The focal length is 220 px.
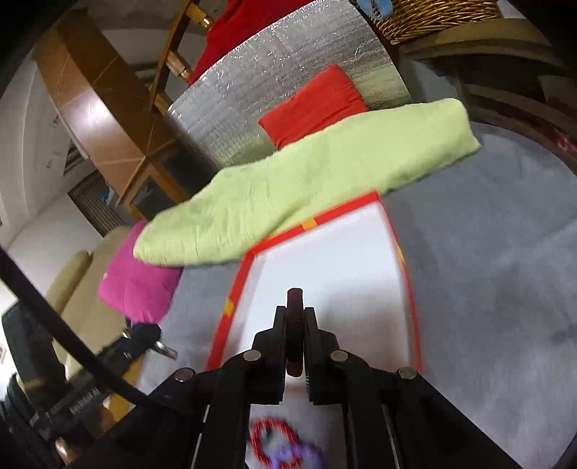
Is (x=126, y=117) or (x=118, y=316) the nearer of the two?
(x=118, y=316)

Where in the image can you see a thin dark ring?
(295, 299)

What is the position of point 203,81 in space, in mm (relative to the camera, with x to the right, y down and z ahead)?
(-387, -755, 690)

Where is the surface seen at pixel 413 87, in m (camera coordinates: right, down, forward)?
(0.498, -0.686, 0.611)

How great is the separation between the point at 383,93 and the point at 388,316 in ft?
2.825

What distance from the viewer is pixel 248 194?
501 millimetres

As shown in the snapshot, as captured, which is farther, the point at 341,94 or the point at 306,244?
the point at 341,94

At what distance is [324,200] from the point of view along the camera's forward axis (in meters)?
0.386

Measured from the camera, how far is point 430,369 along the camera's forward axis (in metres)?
0.146

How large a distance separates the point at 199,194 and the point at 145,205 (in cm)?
55.5

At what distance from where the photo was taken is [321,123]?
70.7 centimetres

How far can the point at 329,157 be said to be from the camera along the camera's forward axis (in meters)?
0.409

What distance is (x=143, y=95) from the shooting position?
31.12 inches

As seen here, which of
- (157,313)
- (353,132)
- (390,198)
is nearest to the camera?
(390,198)

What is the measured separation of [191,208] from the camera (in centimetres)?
60.8

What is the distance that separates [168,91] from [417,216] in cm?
134.4

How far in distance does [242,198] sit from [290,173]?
13.4 cm

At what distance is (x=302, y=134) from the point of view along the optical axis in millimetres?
761
